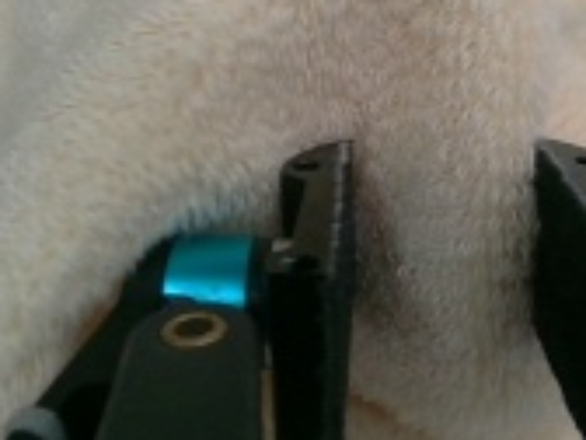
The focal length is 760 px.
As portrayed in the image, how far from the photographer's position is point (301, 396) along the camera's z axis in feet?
0.255

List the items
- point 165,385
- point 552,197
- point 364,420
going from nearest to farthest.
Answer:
point 165,385, point 552,197, point 364,420

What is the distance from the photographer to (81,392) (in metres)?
0.072

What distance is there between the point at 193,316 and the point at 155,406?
1.3cm

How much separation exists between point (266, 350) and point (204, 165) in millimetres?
30

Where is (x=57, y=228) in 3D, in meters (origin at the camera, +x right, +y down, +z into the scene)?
(-0.028, 0.001, 0.095)

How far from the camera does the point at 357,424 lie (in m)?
0.123

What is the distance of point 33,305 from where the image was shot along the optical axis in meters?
0.093

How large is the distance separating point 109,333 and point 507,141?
5.5 centimetres

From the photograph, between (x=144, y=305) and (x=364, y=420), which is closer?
(x=144, y=305)

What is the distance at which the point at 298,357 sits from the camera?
0.252 feet

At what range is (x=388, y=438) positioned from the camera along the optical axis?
0.121 meters

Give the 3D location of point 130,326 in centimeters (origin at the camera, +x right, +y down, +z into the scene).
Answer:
(-1.6, 1.1, 7.8)

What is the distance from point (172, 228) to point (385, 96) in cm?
3.4

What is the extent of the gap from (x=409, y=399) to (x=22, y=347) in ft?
0.173

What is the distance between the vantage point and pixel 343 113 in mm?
105

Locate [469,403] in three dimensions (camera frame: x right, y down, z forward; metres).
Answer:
(0.025, 0.026, 0.106)

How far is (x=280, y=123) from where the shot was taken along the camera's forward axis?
10.3 cm

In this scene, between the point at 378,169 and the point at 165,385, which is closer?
the point at 165,385

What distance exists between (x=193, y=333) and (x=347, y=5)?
0.049 metres

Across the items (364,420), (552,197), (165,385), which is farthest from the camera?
(364,420)

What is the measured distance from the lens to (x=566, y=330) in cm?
8.7

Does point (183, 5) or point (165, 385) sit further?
point (183, 5)
